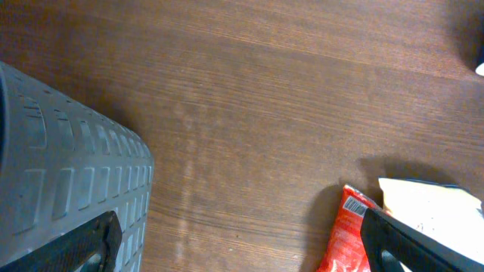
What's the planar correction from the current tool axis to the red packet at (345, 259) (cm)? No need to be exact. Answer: 13 centimetres right, 20 centimetres down
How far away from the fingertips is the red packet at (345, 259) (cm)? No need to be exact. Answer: ~27 centimetres
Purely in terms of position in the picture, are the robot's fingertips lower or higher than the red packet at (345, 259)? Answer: higher
